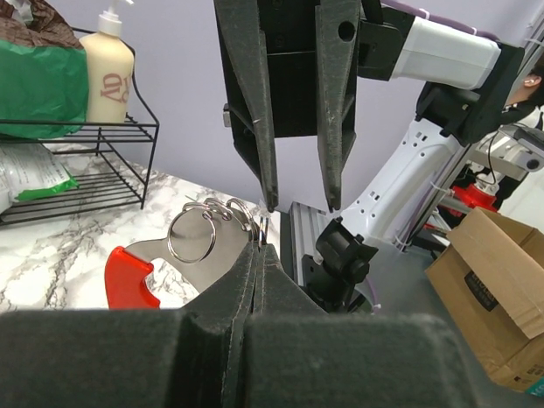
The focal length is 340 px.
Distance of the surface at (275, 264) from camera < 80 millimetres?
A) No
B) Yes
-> A
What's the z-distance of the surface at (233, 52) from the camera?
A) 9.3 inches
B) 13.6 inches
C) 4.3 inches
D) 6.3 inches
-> D
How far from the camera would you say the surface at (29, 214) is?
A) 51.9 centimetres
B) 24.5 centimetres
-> A
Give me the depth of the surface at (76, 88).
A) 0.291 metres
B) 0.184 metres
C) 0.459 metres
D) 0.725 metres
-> C
